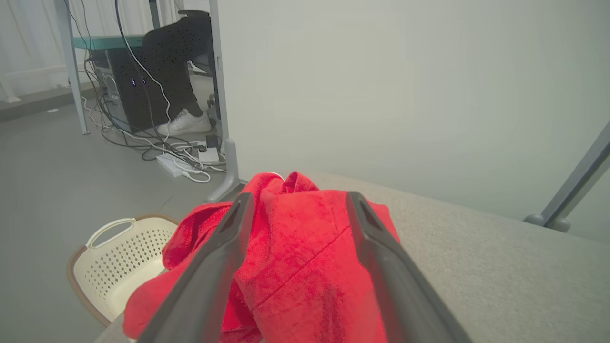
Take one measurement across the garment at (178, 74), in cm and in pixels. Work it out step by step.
True span ~ 43.5 cm
Opposite edges: (174, 23), (182, 108)
Apparent span = sqrt((182 - 174)**2 + (108 - 23)**2) = 85 px
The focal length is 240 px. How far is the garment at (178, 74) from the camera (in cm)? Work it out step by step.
Distance from the camera = focal length * true span / apparent span = 240 * 43.5 / 85 = 122.8 cm
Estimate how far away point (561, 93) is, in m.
0.472
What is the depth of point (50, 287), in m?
0.622
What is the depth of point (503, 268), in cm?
27.1
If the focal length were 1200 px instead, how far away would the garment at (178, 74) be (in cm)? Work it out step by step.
Distance from the camera = focal length * true span / apparent span = 1200 * 43.5 / 85 = 614.1 cm
